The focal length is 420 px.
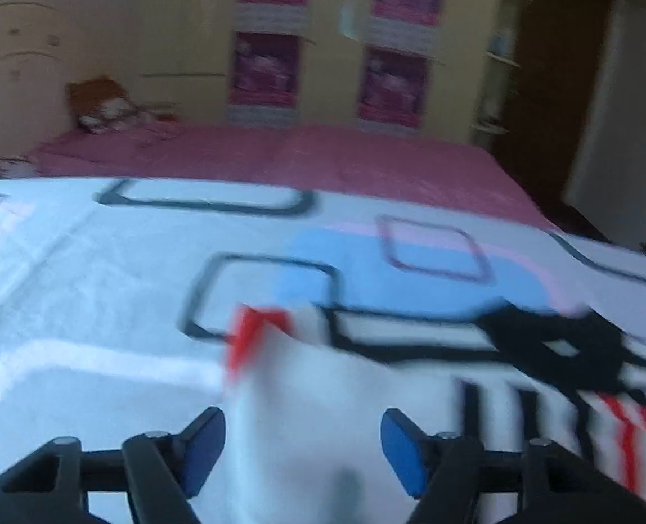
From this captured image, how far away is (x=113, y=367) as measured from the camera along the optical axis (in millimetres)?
215

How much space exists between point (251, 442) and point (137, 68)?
8.151ft

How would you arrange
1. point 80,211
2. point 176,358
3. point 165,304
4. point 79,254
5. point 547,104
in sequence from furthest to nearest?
1. point 547,104
2. point 80,211
3. point 79,254
4. point 165,304
5. point 176,358

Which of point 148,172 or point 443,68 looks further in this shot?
point 443,68

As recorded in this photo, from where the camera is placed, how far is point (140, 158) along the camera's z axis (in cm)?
136.7

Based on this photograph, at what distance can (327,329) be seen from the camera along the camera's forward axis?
0.250m

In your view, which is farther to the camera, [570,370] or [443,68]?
[443,68]

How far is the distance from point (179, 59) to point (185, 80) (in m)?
0.132

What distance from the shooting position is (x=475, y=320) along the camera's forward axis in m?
0.296

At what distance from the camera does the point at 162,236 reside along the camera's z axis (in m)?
0.350

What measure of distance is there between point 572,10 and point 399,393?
342.7 centimetres

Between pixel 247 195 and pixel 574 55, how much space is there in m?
3.251

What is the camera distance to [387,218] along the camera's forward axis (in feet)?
1.457

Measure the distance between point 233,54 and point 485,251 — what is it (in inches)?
85.47

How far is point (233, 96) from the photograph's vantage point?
2.239 m

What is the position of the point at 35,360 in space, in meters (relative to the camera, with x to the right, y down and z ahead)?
(-0.174, 0.055, 0.206)

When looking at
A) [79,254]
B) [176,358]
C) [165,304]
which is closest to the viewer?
[176,358]

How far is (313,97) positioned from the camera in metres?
2.273

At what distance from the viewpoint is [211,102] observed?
2.243 m

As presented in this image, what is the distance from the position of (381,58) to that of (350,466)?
7.846 ft

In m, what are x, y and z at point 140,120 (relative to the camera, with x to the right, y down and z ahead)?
(-0.792, -0.649, 1.662)

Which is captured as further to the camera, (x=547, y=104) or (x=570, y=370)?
(x=547, y=104)

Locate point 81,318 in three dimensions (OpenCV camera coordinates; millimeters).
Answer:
(-161, 34, 245)
